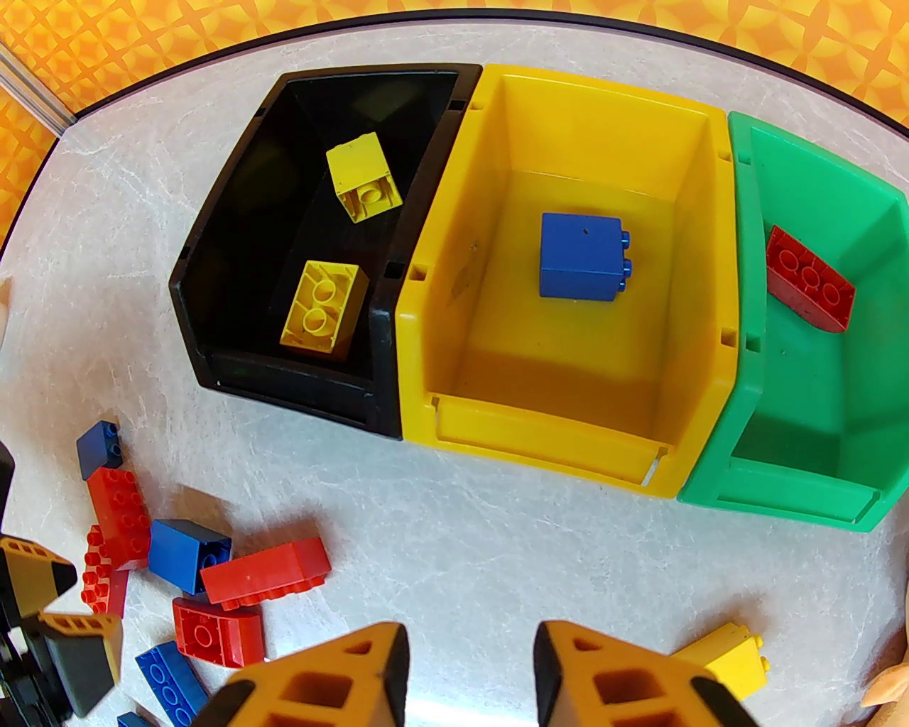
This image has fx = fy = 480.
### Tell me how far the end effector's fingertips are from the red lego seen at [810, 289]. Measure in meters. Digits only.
0.24

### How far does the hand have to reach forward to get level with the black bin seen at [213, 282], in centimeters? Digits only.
15

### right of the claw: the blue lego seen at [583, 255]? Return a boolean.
true

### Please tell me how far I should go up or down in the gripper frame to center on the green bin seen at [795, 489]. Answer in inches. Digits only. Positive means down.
1

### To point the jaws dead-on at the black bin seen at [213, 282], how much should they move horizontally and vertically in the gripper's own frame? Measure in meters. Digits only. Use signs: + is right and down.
(-0.12, -0.04)

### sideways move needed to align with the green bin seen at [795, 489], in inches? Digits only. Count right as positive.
6

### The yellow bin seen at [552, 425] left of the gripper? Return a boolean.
false

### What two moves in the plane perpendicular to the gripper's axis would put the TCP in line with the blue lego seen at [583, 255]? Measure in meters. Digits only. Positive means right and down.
(0.05, -0.04)

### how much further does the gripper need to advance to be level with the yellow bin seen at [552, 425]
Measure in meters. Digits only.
0.10

